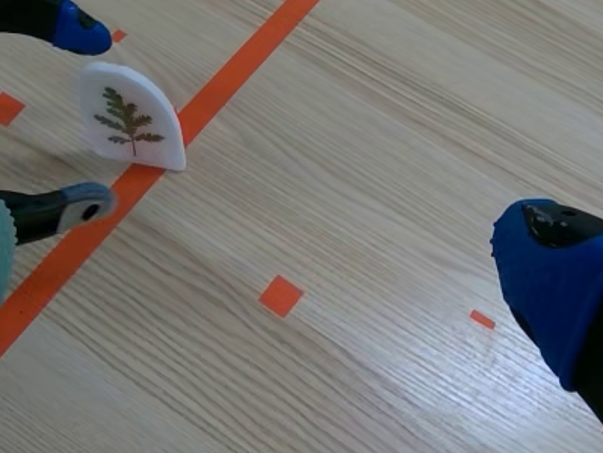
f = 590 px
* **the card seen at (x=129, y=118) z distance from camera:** 31.9 centimetres
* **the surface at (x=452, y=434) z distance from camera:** 32.5 centimetres
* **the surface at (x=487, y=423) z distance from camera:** 32.9 centimetres
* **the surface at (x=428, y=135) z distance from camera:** 39.9 centimetres
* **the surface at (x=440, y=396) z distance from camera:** 33.2 centimetres
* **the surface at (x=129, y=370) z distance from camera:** 32.1 centimetres
